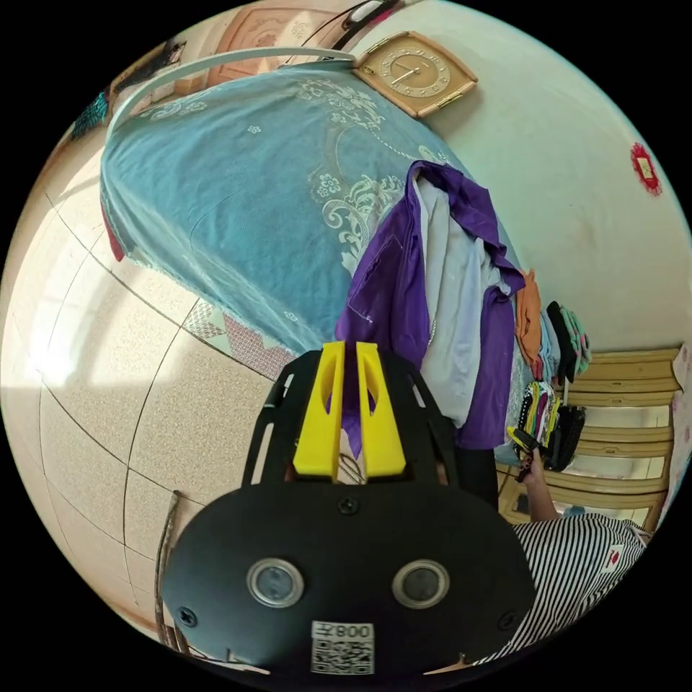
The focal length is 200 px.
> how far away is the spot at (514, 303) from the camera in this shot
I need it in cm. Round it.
The estimated depth of the spot at (514, 303) from the camera is 71 centimeters.
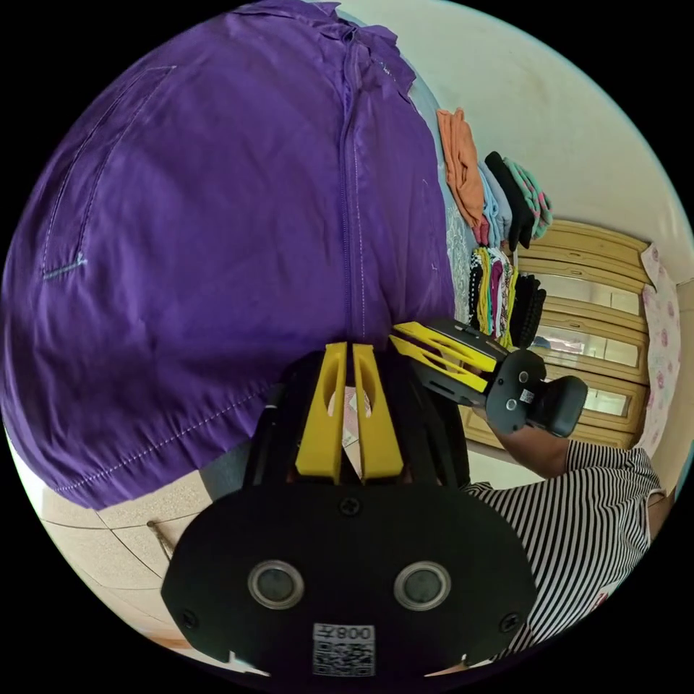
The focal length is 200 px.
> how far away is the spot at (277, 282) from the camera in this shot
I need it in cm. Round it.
The estimated depth of the spot at (277, 282) from the camera is 12 centimeters.
